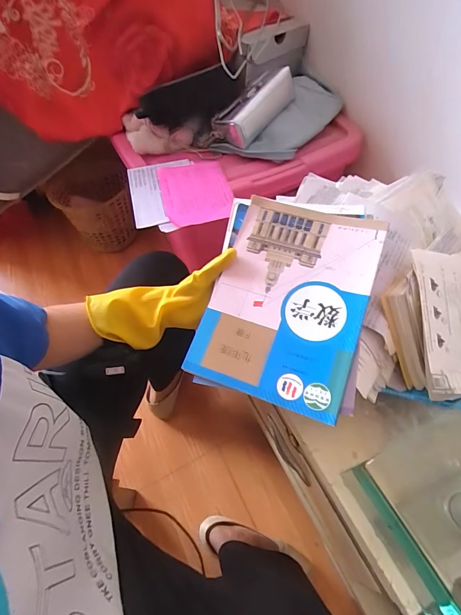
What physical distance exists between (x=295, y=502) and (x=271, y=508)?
0.057 meters

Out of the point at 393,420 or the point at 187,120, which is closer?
the point at 393,420

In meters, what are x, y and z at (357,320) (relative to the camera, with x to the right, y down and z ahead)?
(0.148, 0.016, 0.382)

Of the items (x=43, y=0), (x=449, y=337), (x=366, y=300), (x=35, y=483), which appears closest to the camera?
(x=35, y=483)

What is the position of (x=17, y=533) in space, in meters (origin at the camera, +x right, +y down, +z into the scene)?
(-0.178, 0.188, 0.274)

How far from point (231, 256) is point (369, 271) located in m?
0.171

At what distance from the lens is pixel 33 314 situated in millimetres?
392

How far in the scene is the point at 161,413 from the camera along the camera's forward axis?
839 millimetres

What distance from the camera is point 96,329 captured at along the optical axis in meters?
0.436

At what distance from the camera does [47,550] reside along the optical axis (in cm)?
29.0

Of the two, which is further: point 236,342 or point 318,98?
point 318,98

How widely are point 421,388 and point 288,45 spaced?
81.0 cm

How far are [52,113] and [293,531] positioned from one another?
1120 millimetres

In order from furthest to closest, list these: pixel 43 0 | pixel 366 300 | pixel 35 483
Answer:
pixel 43 0 > pixel 366 300 > pixel 35 483

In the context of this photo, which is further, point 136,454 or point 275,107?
point 136,454

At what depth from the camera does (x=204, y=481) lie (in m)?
0.787

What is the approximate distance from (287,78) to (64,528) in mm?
845

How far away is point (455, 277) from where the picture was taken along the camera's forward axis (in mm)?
463

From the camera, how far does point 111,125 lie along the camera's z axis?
798 mm

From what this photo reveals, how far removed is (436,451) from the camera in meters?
0.428

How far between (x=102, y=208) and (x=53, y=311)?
2.170ft

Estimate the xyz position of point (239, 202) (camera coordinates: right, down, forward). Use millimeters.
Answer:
(13, -154, 483)

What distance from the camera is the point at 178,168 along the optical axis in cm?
70.6
